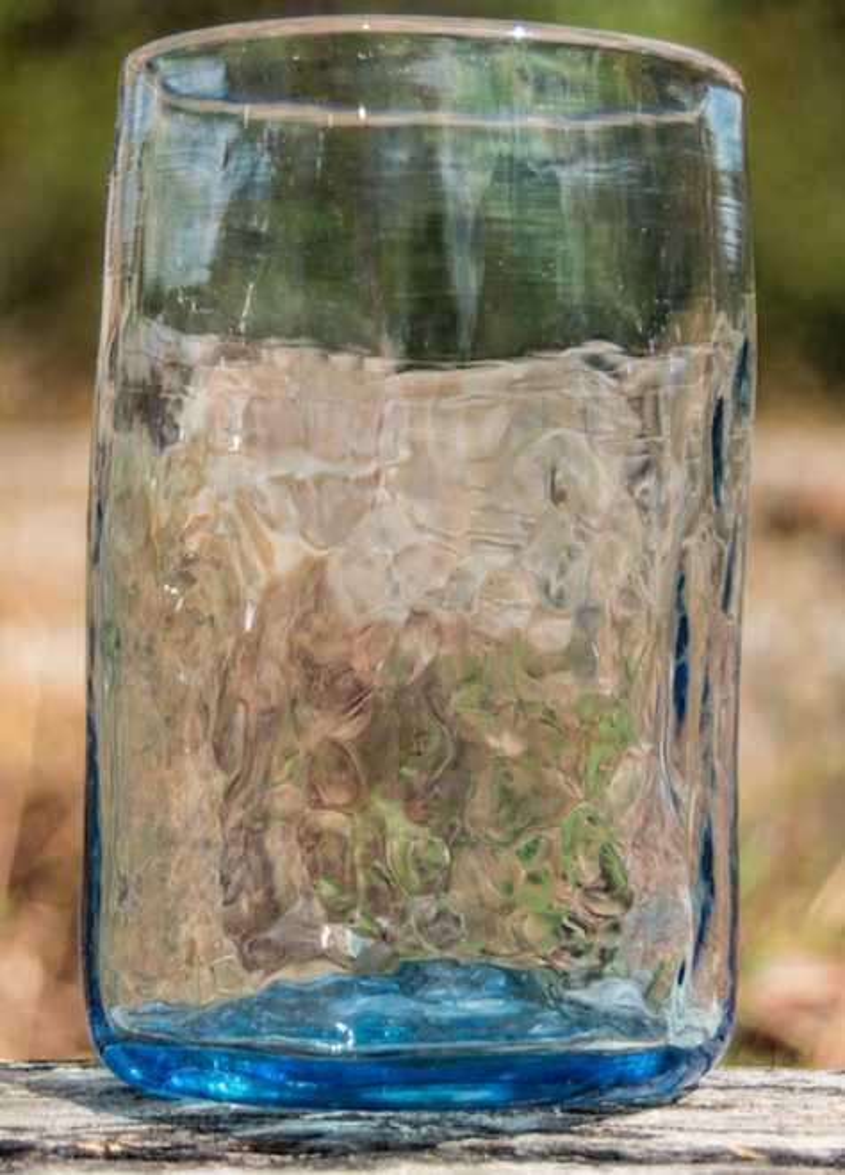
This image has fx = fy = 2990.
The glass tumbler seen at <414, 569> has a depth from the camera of 34.7 cm.
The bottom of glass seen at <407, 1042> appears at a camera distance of 34.1 cm.
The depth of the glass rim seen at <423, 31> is 34.6 cm.
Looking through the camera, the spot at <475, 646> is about 34.8 cm away.
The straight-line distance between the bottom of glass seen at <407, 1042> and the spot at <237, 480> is 6.8 cm.
